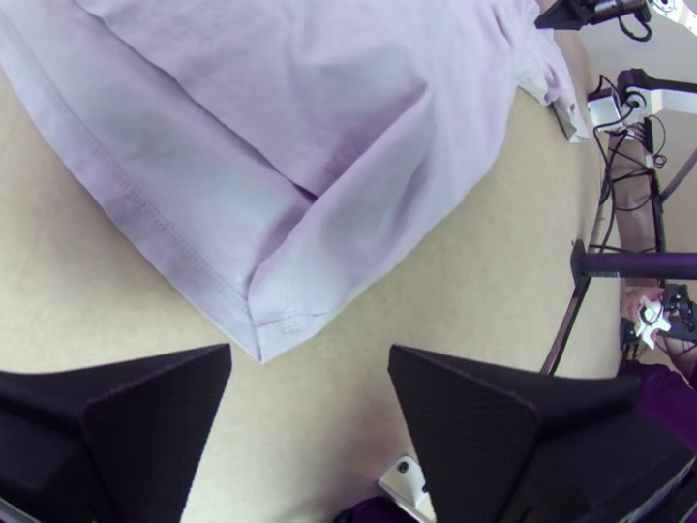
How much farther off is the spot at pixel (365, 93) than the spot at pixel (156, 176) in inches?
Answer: 2.2
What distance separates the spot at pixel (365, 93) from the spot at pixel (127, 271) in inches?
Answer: 6.1
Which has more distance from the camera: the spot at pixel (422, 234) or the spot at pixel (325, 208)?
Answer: spot at pixel (422, 234)
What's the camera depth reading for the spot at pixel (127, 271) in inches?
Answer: 4.5
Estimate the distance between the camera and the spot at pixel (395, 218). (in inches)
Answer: 7.1
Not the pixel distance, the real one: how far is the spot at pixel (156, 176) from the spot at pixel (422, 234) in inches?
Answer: 5.6
